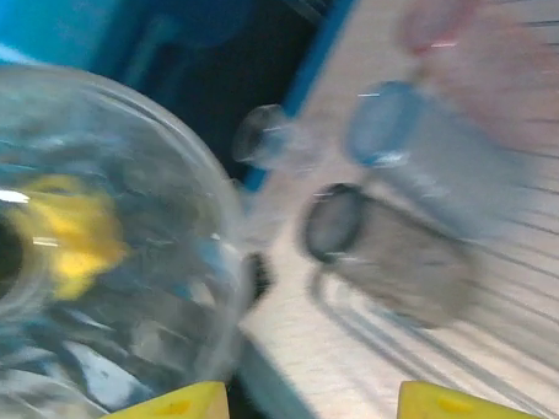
**How far from the camera would you say the surface at column 245, row 342 is? Reply in plain English.**
Judging by eye, the surface at column 245, row 342 is 65.5 centimetres from the camera.

**I'm wondering how far the grey cup @ column 383, row 248 is from the red-pink cup @ column 457, row 32. Reply in plain English.**
In the real scene, the red-pink cup @ column 457, row 32 and the grey cup @ column 383, row 248 are separated by 15.8 centimetres, point to point.

**Give the range difference of the surface at column 109, row 31 relative to the surface at column 517, row 188. Reply in plain English.**
Measured from the camera, the surface at column 109, row 31 sits behind the surface at column 517, row 188 by 30.1 centimetres.

**What's the camera's distance to the red-pink cup @ column 457, row 32? Reply in plain English.**
The z-distance from the camera to the red-pink cup @ column 457, row 32 is 31.8 centimetres.

**Estimate the true distance between the blue cup @ column 428, row 155 and the surface at column 297, row 4. Reply in plain English.**
The 3D distance between the blue cup @ column 428, row 155 and the surface at column 297, row 4 comes to 56.6 centimetres.

